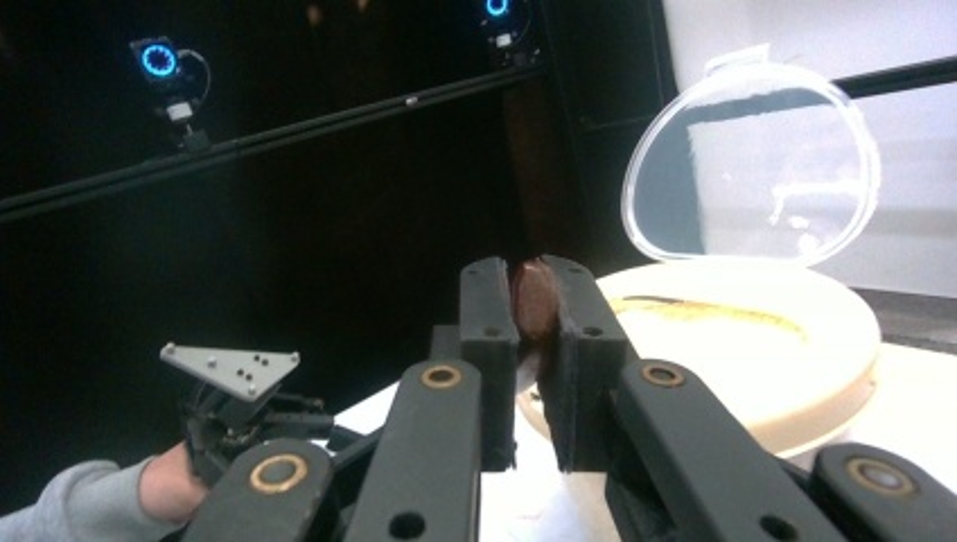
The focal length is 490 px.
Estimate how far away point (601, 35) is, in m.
1.567
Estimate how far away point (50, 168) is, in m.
0.939
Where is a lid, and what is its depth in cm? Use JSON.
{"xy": [752, 177], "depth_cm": 31.4}
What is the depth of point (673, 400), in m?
0.065
